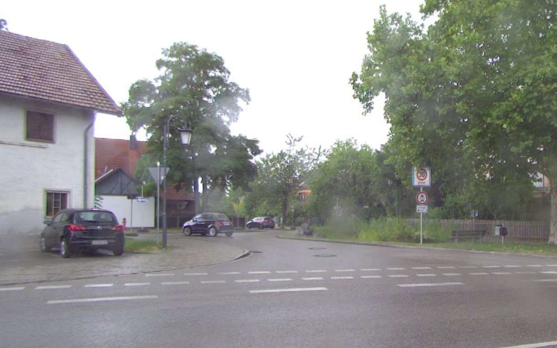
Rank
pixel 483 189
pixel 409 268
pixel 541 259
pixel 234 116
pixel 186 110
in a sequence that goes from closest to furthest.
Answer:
pixel 409 268
pixel 541 259
pixel 483 189
pixel 186 110
pixel 234 116

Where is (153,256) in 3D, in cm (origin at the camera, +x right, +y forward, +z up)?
(-343, 1298, -223)

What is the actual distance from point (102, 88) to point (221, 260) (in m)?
11.3

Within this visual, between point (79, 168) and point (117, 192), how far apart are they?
2282 cm

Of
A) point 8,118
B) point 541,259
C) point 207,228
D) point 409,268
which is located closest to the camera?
point 409,268

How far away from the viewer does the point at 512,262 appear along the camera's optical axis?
11.7 metres

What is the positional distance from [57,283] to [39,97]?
10.8 meters

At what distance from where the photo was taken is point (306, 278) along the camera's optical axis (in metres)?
8.99

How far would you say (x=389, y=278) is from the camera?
905 cm

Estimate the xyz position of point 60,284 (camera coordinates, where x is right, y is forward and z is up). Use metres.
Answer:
(-3.78, 8.38, -1.88)

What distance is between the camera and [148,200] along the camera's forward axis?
41.8 meters

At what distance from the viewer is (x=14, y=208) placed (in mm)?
17473

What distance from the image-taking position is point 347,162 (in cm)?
5407

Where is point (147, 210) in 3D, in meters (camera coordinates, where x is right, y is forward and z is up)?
(-11.42, 41.67, -3.15)

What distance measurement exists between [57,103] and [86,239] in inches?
275

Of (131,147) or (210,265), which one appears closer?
(210,265)

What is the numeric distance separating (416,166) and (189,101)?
2121cm

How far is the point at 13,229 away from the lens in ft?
57.1

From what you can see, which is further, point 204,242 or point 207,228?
point 207,228

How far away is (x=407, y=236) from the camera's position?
21.5 m

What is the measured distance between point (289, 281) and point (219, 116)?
32179mm

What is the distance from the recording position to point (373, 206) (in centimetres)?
5438

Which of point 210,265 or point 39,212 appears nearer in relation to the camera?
point 210,265
